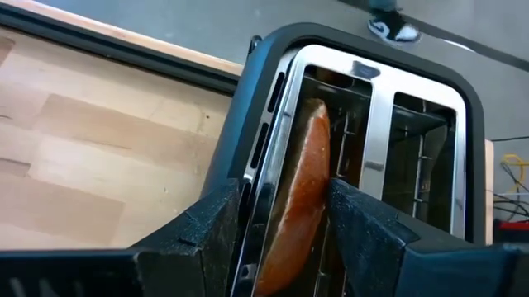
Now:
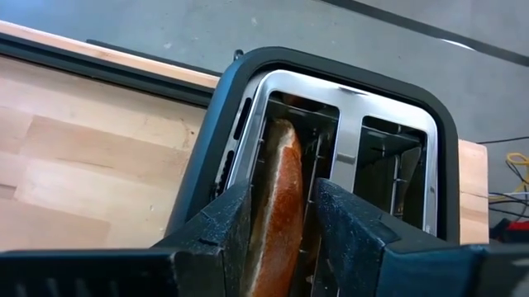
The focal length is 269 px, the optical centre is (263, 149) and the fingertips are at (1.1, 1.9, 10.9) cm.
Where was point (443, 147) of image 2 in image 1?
[470, 126]
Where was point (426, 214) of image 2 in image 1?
[455, 197]
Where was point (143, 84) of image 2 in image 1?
[159, 66]
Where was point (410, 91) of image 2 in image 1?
[438, 70]
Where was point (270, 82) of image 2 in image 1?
[305, 55]
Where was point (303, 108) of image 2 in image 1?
[335, 85]
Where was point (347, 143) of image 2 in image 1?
[380, 119]
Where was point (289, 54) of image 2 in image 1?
[322, 30]
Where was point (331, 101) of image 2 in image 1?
[364, 77]
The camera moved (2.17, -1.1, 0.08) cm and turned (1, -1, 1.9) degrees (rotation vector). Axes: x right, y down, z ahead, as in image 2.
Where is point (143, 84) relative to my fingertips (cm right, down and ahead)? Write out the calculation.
Same point in image 1: (159, 66)
Lens distortion: small
Corrected for the turn = (159, 66) rotated by (-1, 1, -1.9) degrees = (162, 75)
Parallax in x = 162 − 143 = 19 px
Pixels from centre = 162 − 263 = -101 px
Depth = (focal length × move right − pixels from centre × move ahead) ÷ parallax = (269 × 2.17 − (-101) × 0.08) ÷ 19 = (583.73 − (-8.08)) ÷ 19 = 591.81 ÷ 19 = 31.1 cm
Right of the camera ≈ -14.1 cm
Down from the camera ≈ -7.6 cm
From the fingertips = (right, down, depth) − fingertips = (-14.1, -7.6, 31.1) − (1.1, 1.9, 10.9) = (-15.2, -9.5, 20.2) cm
Between the fingers? no
